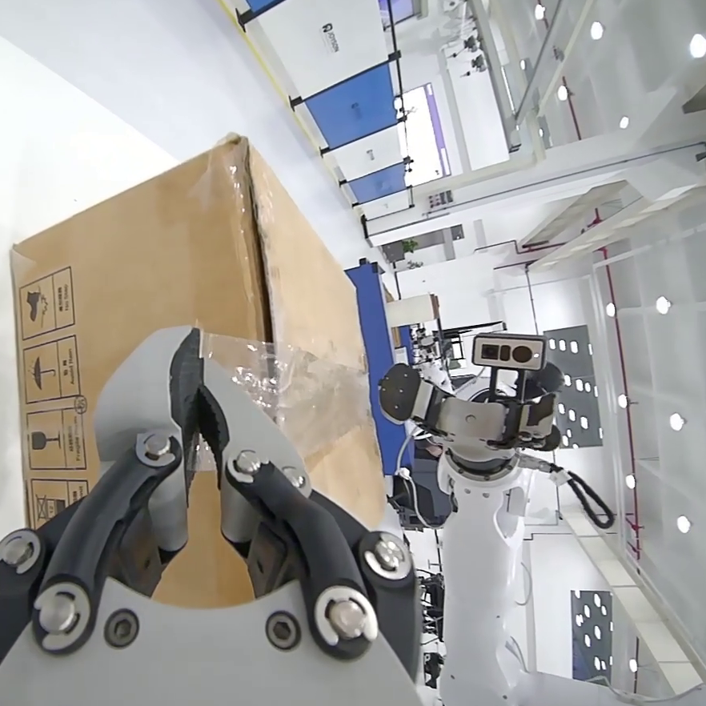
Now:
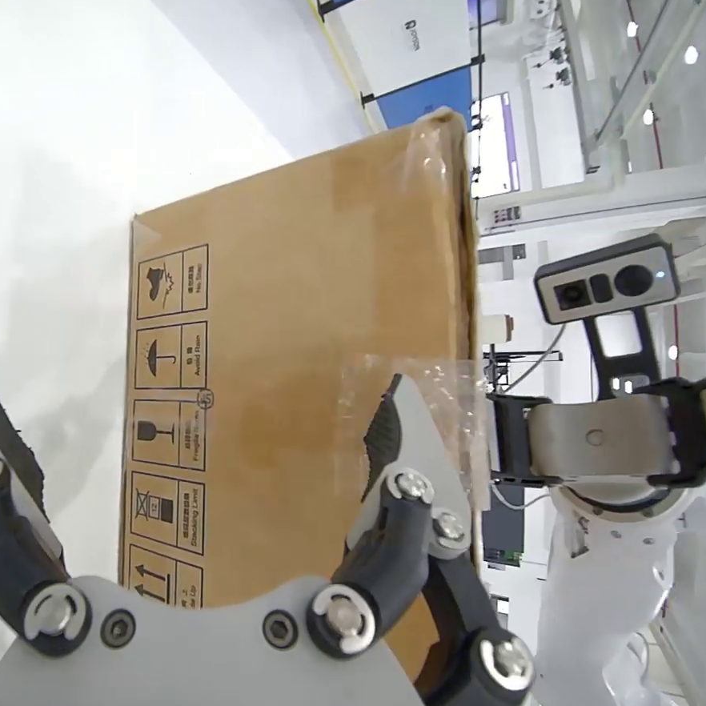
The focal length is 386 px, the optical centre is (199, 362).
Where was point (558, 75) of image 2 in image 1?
[473, 62]
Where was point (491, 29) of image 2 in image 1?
[408, 24]
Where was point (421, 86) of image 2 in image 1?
[344, 86]
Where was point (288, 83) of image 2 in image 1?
[216, 93]
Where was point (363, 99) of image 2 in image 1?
[291, 102]
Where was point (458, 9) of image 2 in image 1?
[370, 9]
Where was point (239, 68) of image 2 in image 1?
[165, 83]
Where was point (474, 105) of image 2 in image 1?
[397, 99]
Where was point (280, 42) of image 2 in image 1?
[204, 54]
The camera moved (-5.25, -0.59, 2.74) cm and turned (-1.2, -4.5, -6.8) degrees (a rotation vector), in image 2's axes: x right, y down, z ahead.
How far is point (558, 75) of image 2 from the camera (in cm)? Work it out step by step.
Same point in image 1: (473, 62)
Lens distortion: too large to triangulate
Depth by eye ≈ 455.0 cm
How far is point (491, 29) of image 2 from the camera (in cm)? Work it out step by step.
Same point in image 1: (408, 24)
Lens distortion: too large to triangulate
Depth by eye ≈ 478.3 cm
